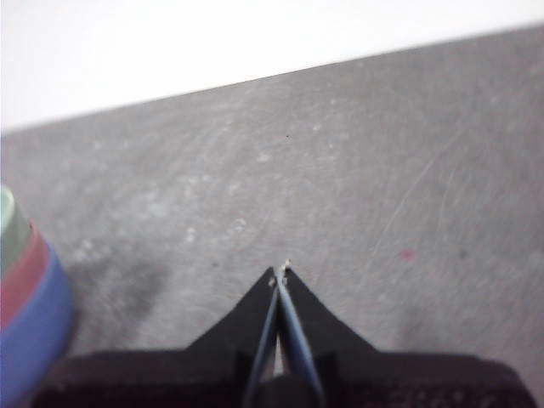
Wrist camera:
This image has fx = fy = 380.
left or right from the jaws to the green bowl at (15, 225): left
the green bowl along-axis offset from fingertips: 4 inches
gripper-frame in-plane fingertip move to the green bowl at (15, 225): left: 7 inches, then down: 1 inch
